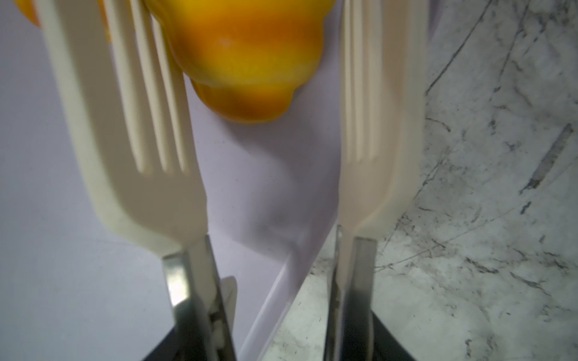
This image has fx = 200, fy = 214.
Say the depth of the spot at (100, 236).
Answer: The spot at (100, 236) sits about 4.1 inches away.
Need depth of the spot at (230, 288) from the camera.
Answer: About 3.4 inches.
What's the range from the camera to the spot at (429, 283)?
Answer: Maybe 5.5 inches.
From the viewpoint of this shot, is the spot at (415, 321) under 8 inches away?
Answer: Yes
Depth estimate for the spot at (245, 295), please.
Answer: The depth is 4.8 inches.
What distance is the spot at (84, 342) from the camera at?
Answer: I'd say 4.6 inches.
